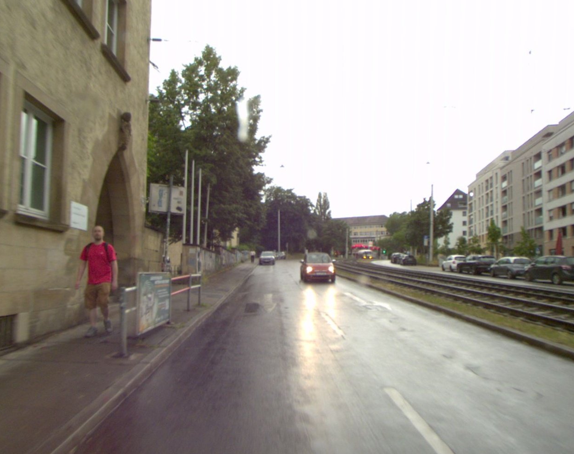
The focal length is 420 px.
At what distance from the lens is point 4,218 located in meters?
5.33

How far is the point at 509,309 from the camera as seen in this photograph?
1274 cm

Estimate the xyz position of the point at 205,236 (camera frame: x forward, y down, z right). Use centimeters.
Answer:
(2894, 73, -571)

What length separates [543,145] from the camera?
218 feet

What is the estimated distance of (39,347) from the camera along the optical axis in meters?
6.07

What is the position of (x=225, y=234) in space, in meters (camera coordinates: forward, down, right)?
(32.64, 0.64, -4.92)

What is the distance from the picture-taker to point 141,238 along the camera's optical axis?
36.3 feet

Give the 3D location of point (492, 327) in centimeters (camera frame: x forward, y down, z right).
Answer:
(858, 204, 411)

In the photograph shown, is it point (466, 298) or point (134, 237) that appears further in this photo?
point (466, 298)

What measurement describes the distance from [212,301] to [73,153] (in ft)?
25.2

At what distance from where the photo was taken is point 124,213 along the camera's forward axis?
33.7 ft

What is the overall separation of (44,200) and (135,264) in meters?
4.12

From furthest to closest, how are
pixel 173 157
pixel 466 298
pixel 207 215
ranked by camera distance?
pixel 207 215, pixel 173 157, pixel 466 298

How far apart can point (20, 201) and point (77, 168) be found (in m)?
1.91

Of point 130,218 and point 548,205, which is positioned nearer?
point 130,218

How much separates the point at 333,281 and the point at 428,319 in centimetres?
1195

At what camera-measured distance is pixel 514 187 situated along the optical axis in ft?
256

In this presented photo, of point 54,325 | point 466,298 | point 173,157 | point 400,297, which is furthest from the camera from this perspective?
point 173,157

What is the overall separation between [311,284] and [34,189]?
15008 millimetres

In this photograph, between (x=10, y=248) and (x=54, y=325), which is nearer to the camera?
(x=10, y=248)

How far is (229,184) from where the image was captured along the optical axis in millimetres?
27992

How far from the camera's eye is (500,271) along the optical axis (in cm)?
2949

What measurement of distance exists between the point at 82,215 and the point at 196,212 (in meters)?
19.1
